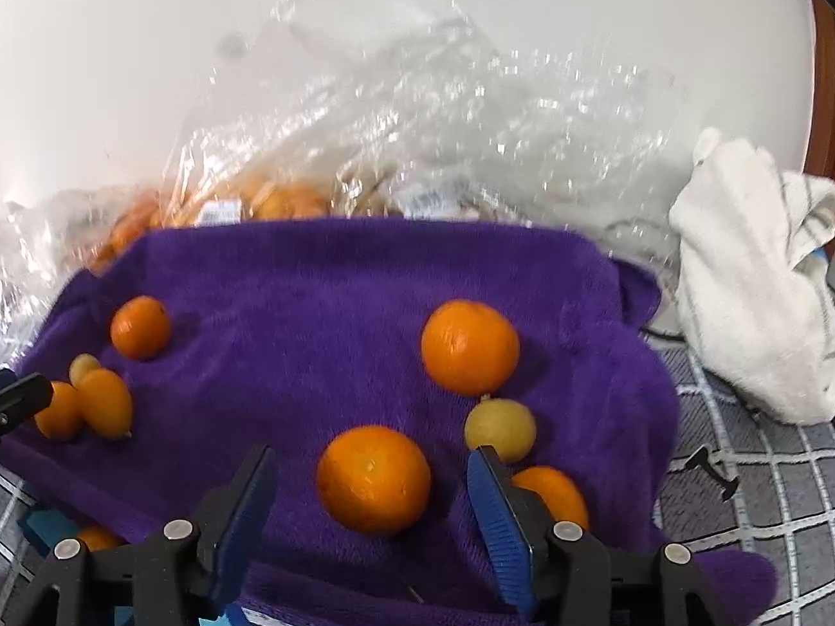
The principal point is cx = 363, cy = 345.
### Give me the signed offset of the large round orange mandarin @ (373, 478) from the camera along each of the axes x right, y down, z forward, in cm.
(0.0, 4.1, 12.3)

